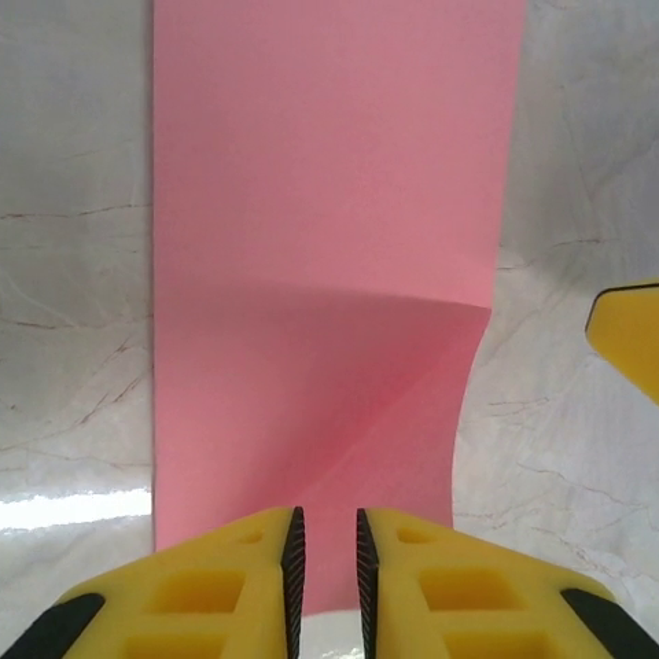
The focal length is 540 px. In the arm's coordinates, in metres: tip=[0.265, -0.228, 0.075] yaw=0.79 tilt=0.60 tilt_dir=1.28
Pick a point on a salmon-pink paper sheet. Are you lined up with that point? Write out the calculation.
Salmon-pink paper sheet: at (331, 133)
Spot straight below the gripper: (215, 431)
Offset right in the picture ≈ 0.033 m
Offset up in the picture ≈ 0.076 m
Picture right, in the arm's axes = (cos(yaw), sin(yaw)) = (cos(0.79), sin(0.79)) = (0.704, 0.710)
Picture up, in the arm's axes = (-sin(yaw), cos(yaw)) = (-0.710, 0.704)
Move = offset right × picture right + offset up × picture up = 0.033 × (0.704, 0.710) + 0.076 × (-0.710, 0.704) = (-0.031, 0.077) m
Target = tip + move = (0.265, -0.228) + (-0.031, 0.077) = (0.234, -0.151) m
Distance to move = √((-0.031)² + 0.077²) = 0.083 m
Lined up (within 0.02 m)? 0.083 ≥ 0.02, so no
